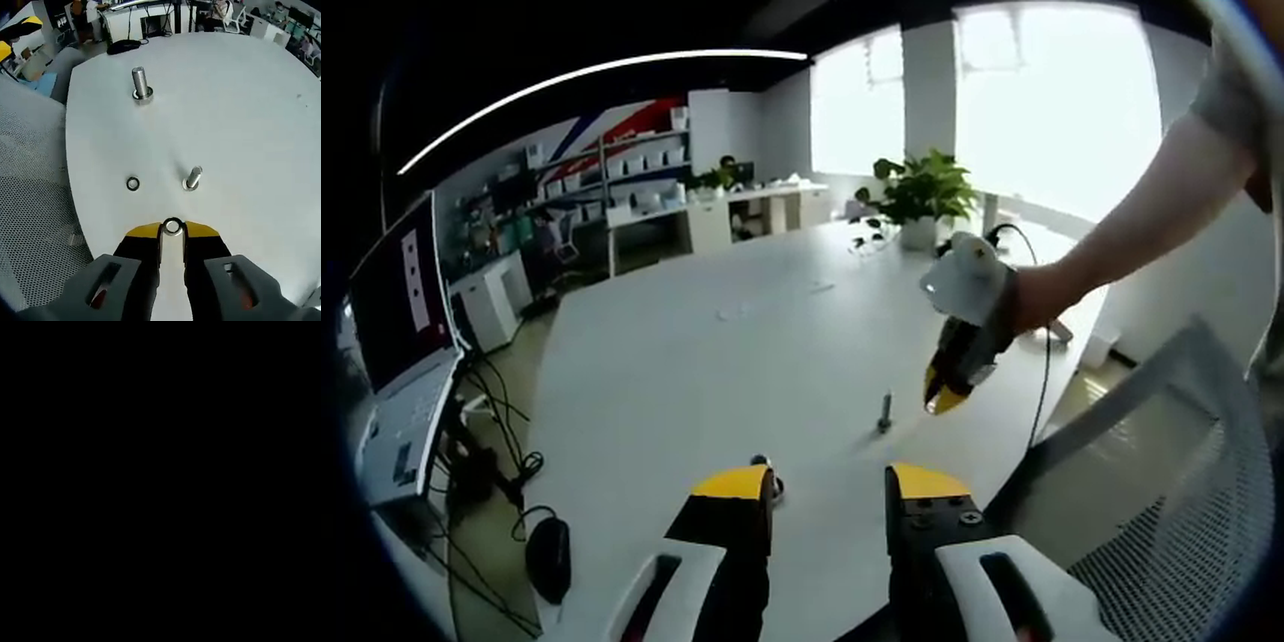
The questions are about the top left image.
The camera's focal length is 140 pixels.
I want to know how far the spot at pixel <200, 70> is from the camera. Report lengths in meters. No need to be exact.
0.26 m from the camera.

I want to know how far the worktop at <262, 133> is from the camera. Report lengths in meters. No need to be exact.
0.19 m from the camera.

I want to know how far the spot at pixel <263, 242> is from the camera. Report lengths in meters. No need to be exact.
0.13 m from the camera.

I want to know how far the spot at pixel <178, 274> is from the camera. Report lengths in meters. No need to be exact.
0.13 m from the camera.

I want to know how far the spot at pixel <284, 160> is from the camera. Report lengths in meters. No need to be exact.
0.17 m from the camera.

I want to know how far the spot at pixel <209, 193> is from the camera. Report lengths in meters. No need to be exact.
0.17 m from the camera.

